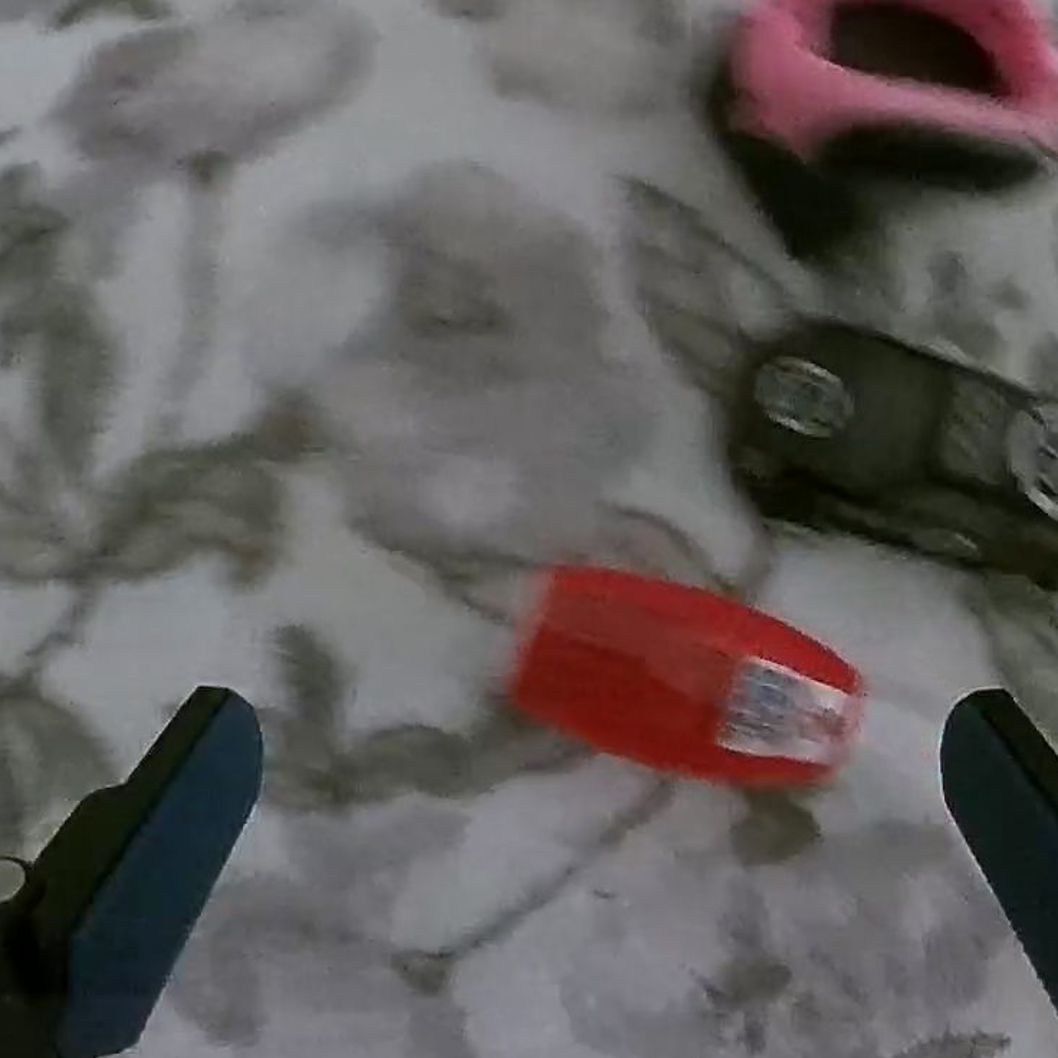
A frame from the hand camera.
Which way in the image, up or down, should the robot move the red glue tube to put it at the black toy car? Up
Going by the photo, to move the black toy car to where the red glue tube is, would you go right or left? Left
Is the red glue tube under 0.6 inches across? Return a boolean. False
